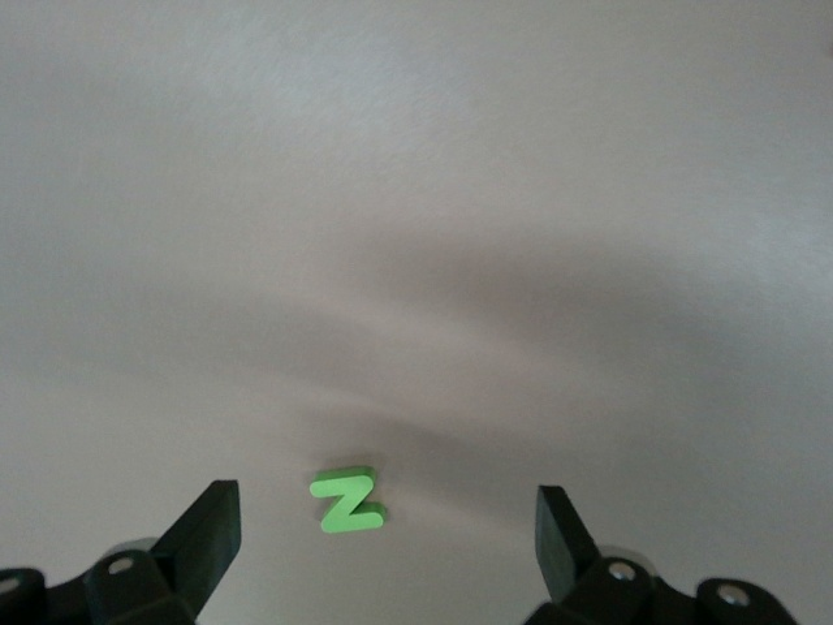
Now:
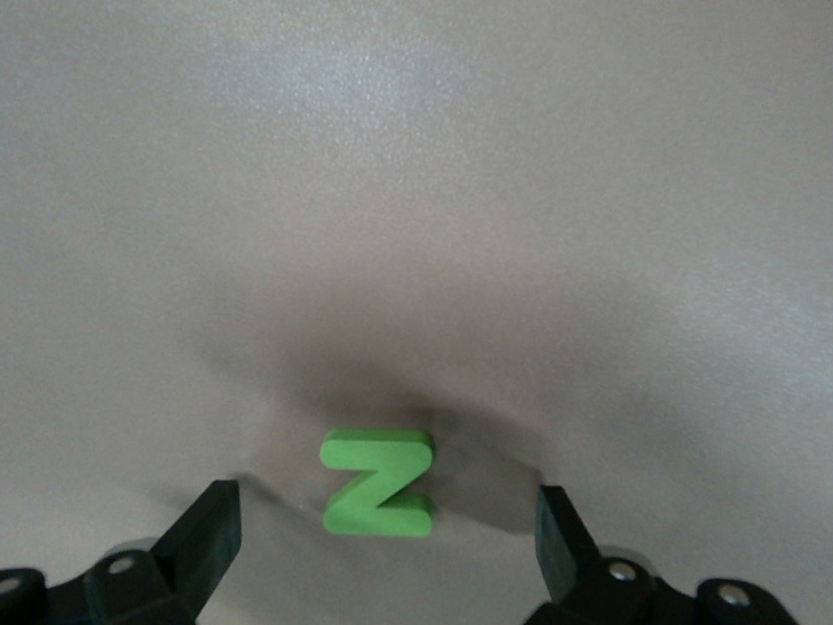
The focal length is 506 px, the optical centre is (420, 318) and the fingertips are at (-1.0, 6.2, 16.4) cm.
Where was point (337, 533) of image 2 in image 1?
[332, 532]
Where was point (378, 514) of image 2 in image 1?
[351, 518]
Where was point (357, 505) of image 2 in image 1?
[339, 515]
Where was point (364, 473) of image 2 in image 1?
[338, 497]
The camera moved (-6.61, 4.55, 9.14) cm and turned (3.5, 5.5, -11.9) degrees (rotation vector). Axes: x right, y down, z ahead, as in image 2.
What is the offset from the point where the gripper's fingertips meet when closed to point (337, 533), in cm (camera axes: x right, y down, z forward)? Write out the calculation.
Match in image 1: (332, 532)
Lens distortion: small
With the camera's turn undone = (332, 532) rotated by (-3.5, -5.5, 11.9) degrees = (230, 546)
Parallax in x = 230 - 337 = -107 px
Pixels from centre = 230 - 420 = -190 px
Depth = (focal length · move right - pixels from centre · move ahead) / parallax = (506 · (-6.61) - (-190) · 9.14) / (-107) = (-3344.66 - (-1736.6)) / (-107) = -1608.06 / (-107) = 15.0 cm
Right of the camera = (x - centre x) · depth / focal length = (337 - 420) · 15.0 / 506 = -2.5 cm
Down from the camera = (y - centre y) · depth / focal length = (533 - 318) · 15.0 / 506 = 6.4 cm
From the fingertips = (right, down, depth) - fingertips = (-2.5, 6.4, 15.0) - (-1.0, 6.2, 16.4) = (-1.5, 0.2, -1.4) cm
Between the fingers? yes
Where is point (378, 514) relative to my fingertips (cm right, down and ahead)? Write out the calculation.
Match in image 1: (351, 518)
Lens distortion: small
With the camera's turn undone = (351, 518) rotated by (-3.5, -5.5, 11.9) degrees = (253, 535)
Parallax in x = 253 - 378 = -125 px
Pixels from centre = 253 - 420 = -167 px
Depth = (focal length · move right - pixels from centre · move ahead) / parallax = (506 · (-6.61) - (-167) · 9.14) / (-125) = (-3344.66 - (-1526.38)) / (-125) = -1818.28 / (-125) = 14.5 cm
Right of the camera = (x - centre x) · depth / focal length = (378 - 420) · 14.5 / 506 = -1.2 cm
Down from the camera = (y - centre y) · depth / focal length = (514 - 318) · 14.5 / 506 = 5.6 cm
From the fingertips = (right, down, depth) - fingertips = (-1.2, 5.6, 14.5) - (-1.0, 6.2, 16.4) = (-0.2, -0.6, -1.9) cm
Between the fingers? yes
